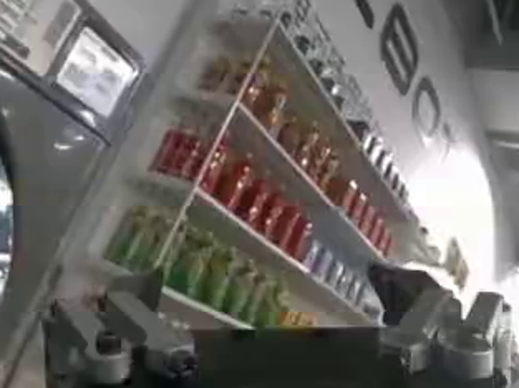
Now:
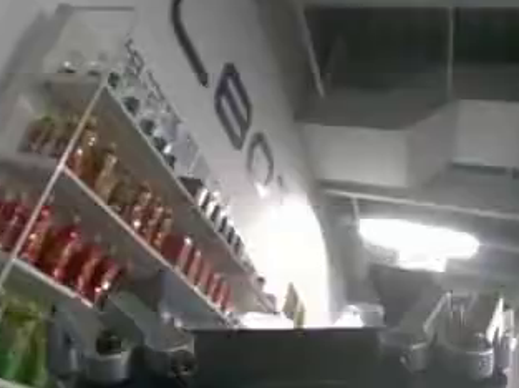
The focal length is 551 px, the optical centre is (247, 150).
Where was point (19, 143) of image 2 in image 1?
[197, 81]
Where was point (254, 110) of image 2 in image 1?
[421, 54]
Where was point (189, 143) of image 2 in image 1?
[354, 87]
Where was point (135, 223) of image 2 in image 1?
[303, 162]
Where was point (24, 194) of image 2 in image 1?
[202, 129]
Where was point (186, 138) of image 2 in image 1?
[350, 81]
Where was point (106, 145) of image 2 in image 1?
[277, 84]
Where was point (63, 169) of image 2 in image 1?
[239, 106]
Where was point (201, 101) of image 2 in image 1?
[366, 44]
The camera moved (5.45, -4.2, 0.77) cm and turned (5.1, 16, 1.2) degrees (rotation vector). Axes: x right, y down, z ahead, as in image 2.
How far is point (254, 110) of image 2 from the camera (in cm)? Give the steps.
Match in image 1: (421, 54)
Lens distortion: small
Without the rotation = (421, 54) rotated by (-5.1, -16, -1.2) degrees = (259, 106)
Shift in x = 259 - 254 = 5 px, too small to triangulate
Depth: about 459.3 cm
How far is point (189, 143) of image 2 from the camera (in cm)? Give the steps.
Match in image 1: (354, 87)
Lens distortion: small
Without the rotation = (354, 87) rotated by (-5.1, -16, -1.2) degrees = (198, 137)
Shift in x = 198 - 189 = 9 px, too small to triangulate
Depth: about 353.7 cm
